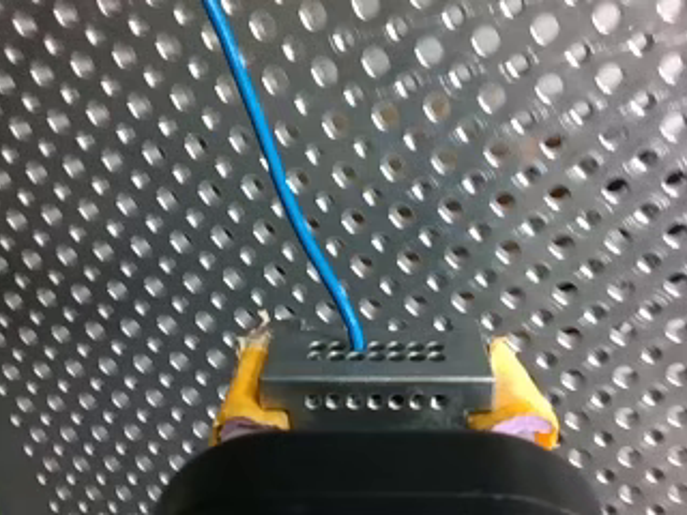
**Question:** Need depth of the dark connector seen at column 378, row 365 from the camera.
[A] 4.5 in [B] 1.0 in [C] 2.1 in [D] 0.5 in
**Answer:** [A] 4.5 in

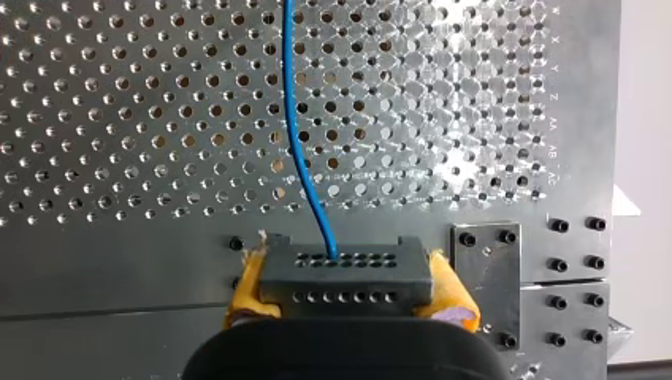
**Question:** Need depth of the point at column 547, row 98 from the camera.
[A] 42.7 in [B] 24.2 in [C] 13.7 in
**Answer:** [C] 13.7 in

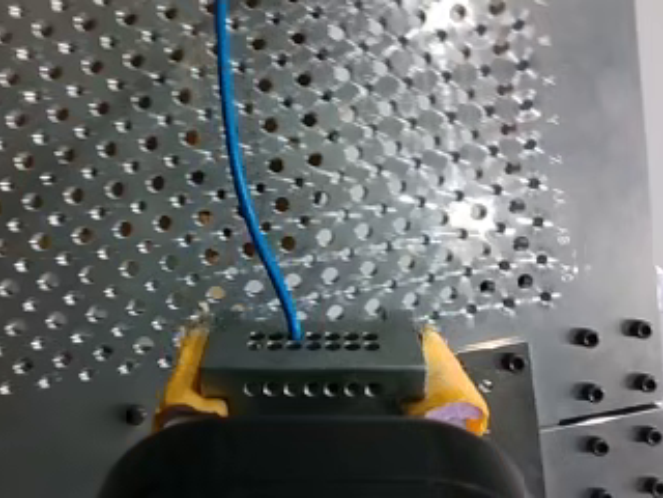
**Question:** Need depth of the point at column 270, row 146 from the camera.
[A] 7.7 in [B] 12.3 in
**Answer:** [B] 12.3 in

